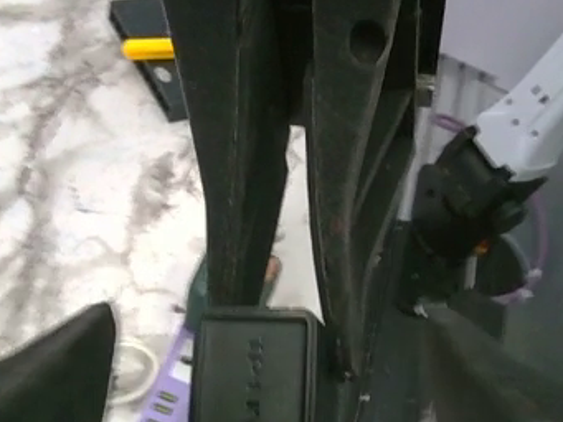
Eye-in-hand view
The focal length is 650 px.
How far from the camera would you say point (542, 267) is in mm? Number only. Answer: 690
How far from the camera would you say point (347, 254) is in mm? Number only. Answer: 152
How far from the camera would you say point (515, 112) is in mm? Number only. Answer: 510
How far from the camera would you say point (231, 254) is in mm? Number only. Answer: 157
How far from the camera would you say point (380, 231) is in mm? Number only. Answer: 179
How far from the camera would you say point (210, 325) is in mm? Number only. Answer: 134
